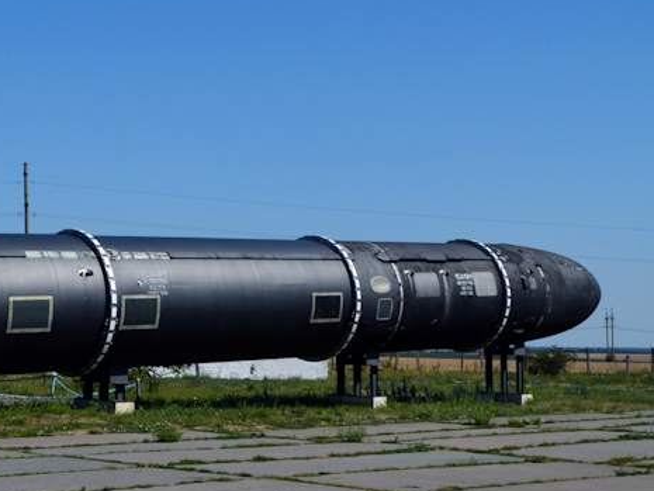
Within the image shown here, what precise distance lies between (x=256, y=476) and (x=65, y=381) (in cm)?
2494

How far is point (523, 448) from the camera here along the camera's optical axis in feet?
63.3

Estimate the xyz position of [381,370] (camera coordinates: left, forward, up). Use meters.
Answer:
(-2.48, 57.12, -5.88)

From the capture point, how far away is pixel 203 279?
83.5ft

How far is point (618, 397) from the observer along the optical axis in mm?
36120

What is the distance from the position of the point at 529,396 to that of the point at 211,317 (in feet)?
39.3

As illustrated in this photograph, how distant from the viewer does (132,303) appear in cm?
2418

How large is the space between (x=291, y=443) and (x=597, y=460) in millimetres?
4639

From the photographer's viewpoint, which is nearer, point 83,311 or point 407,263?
point 83,311

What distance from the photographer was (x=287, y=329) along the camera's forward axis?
27098 mm

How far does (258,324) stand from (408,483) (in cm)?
1246

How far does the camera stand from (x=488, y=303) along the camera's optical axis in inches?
1233

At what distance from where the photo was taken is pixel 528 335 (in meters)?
33.0

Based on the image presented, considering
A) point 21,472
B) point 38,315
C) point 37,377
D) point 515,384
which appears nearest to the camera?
point 21,472

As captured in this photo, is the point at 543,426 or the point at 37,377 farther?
the point at 37,377

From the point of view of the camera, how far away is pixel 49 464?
15468mm

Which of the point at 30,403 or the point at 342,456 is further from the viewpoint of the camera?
the point at 30,403

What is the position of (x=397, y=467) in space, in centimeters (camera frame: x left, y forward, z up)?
(-89, 1600, -291)

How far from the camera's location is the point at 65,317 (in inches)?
911

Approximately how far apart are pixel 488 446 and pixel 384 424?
4869 mm

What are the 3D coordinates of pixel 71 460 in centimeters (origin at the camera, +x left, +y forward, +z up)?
(349, 1607, -294)

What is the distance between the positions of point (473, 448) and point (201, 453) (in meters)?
4.39

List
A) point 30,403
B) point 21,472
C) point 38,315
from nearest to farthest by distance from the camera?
point 21,472, point 38,315, point 30,403
